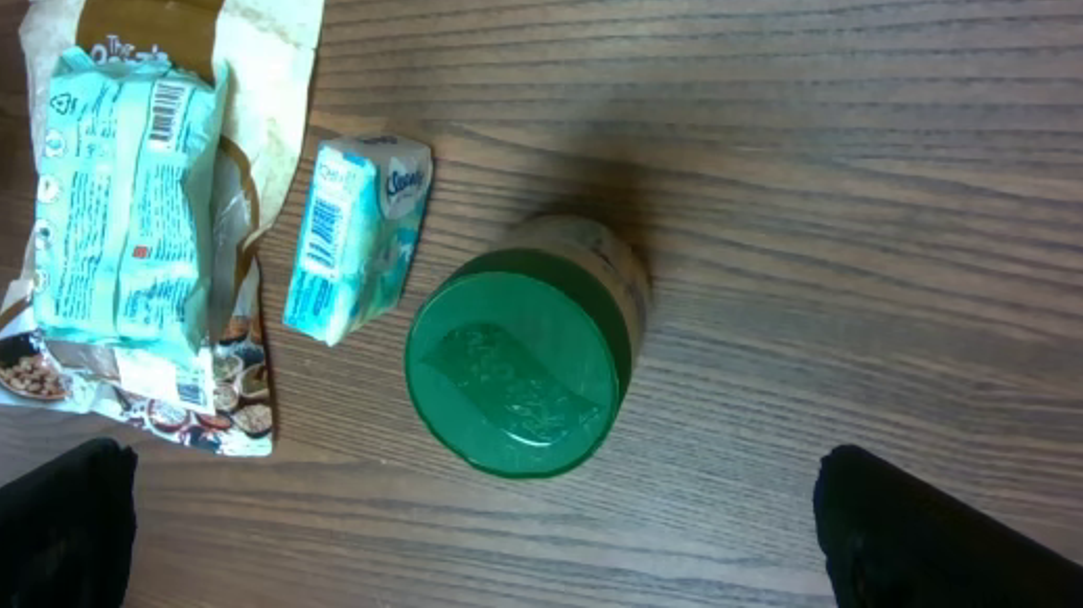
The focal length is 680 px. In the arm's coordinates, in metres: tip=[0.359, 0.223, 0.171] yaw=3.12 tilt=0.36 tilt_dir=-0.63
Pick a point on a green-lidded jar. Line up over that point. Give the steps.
Green-lidded jar: at (523, 345)
Where the gripper would land: (629, 221)
Offset right in the image ≈ -0.020 m
Offset up in the image ≈ -0.019 m
Image right, in the arm's axes = (cos(yaw), sin(yaw)) = (cos(3.12), sin(3.12)) = (-1.000, 0.022)
Image up, in the arm's axes = (-sin(yaw), cos(yaw)) = (-0.022, -1.000)
Move = offset right × image right + offset up × image up = -0.020 × (-1.000, 0.022) + (-0.019) × (-0.022, -1.000) = (0.020, 0.019) m
New position = tip + move = (0.359, 0.223) + (0.020, 0.019) = (0.379, 0.242) m
Length of the move = √(0.020² + 0.019²) = 0.028 m
Lined up already (within 0.02 m)? 0.028 ≥ 0.02, so no
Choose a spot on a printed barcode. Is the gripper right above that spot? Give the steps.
Printed barcode: at (170, 92)
Where the gripper would land: (629, 221)
Offset right in the image ≈ -0.184 m
Offset up in the image ≈ 0.048 m
Image right, in the arm's axes = (cos(yaw), sin(yaw)) = (cos(3.12), sin(3.12)) = (-1.000, 0.022)
Image up, in the arm's axes = (-sin(yaw), cos(yaw)) = (-0.022, -1.000)
Move = offset right × image right + offset up × image up = -0.184 × (-1.000, 0.022) + 0.048 × (-0.022, -1.000) = (0.183, -0.052) m
New position = tip + move = (0.359, 0.223) + (0.183, -0.052) = (0.542, 0.171) m
Length of the move = √(0.183² + (-0.052)²) = 0.190 m
Lined up (within 0.02 m)? 0.190 ≥ 0.02, so no
